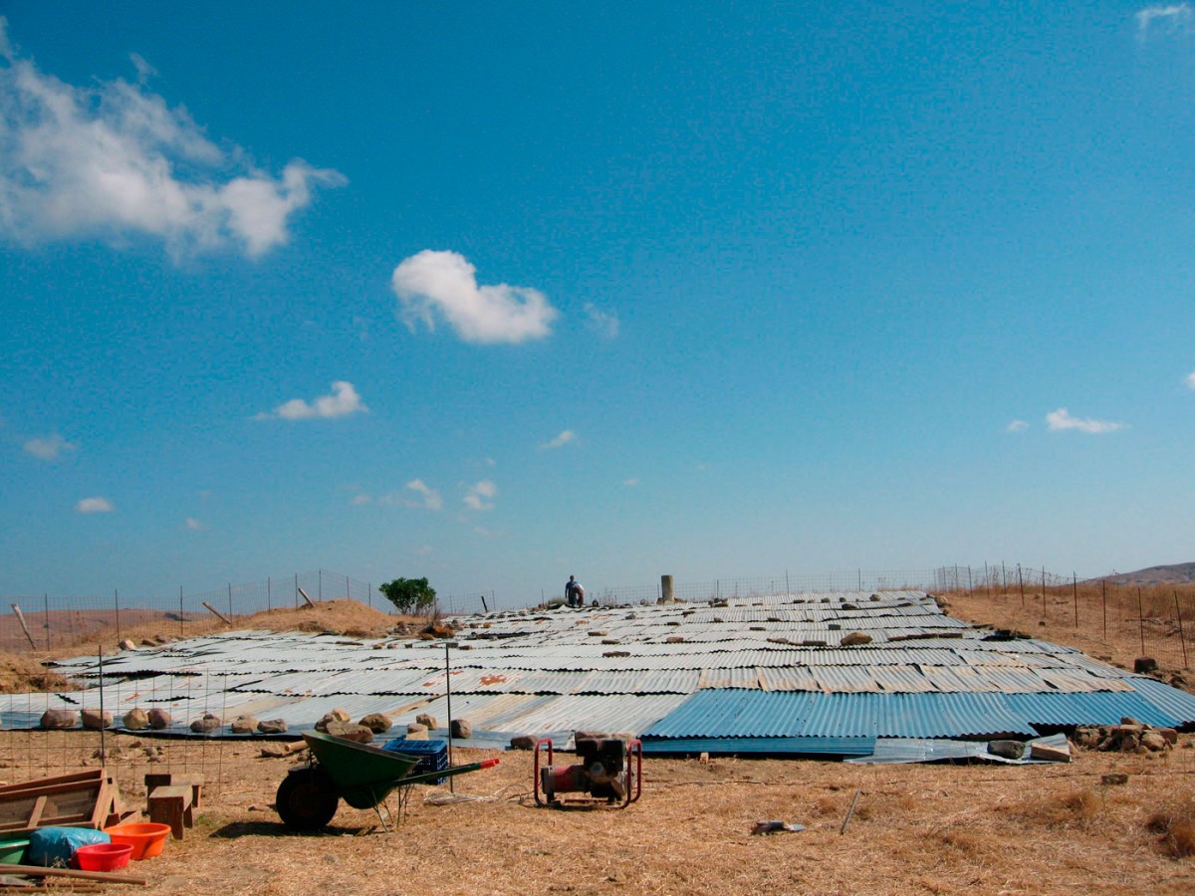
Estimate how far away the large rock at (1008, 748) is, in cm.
878.9
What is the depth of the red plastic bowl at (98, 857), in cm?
544.9
